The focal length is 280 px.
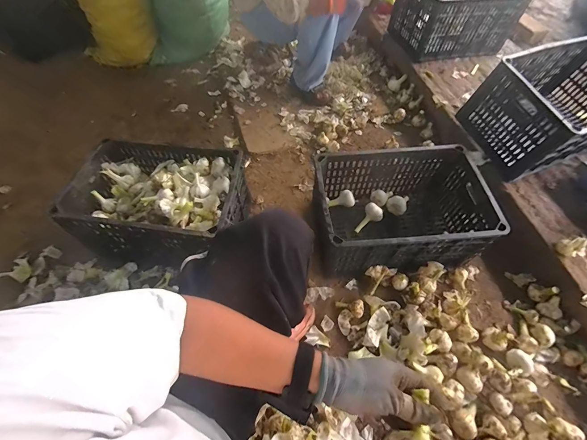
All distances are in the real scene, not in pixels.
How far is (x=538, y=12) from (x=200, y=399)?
7.928ft

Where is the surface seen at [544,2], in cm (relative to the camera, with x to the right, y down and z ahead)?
(145.5, -126.1, 163.8)

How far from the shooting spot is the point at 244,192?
0.927m

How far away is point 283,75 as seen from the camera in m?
1.455

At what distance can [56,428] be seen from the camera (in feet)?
0.485

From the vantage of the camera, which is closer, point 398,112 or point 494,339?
point 494,339

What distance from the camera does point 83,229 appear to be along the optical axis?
0.762m

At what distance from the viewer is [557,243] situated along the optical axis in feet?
2.597

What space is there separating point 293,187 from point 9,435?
3.135 ft

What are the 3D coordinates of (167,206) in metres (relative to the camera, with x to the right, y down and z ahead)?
(-0.328, -0.035, 0.736)

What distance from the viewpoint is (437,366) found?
70.7 centimetres

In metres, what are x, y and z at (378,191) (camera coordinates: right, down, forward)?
(0.284, -0.096, 0.941)

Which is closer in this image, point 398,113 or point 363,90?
point 398,113

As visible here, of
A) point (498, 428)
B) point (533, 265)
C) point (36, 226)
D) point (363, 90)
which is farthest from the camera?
point (363, 90)

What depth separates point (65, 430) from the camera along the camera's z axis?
5.94 inches

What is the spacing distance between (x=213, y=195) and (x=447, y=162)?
0.713 m

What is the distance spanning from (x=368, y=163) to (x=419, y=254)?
0.301m

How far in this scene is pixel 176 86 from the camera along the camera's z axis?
4.757 feet

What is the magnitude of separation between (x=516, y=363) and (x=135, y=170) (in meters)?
1.216

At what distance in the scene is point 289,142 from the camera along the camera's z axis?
1173 millimetres

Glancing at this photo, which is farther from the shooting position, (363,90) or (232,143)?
(363,90)

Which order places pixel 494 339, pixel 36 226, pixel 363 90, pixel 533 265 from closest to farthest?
pixel 494 339
pixel 533 265
pixel 36 226
pixel 363 90

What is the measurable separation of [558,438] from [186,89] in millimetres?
1806
